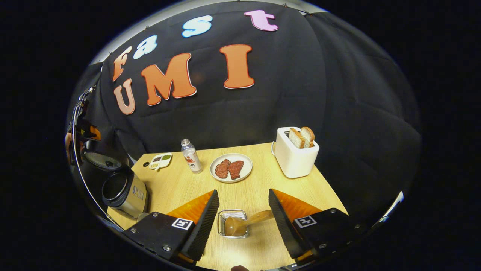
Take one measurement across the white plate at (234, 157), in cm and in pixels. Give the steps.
Real span ≈ 19.5 cm
Opposite edges: (209, 167), (251, 167)
Span in the image = 251 - 209 = 42 px
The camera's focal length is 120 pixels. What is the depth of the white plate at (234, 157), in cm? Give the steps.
Distance = focal length × real span / span in the image = 120 × 19.5 / 42 = 55.7 cm
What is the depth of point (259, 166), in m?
0.531
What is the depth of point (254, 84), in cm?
57.4
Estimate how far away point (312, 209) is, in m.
0.078
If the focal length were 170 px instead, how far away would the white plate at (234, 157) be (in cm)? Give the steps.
Distance = focal length × real span / span in the image = 170 × 19.5 / 42 = 78.9 cm
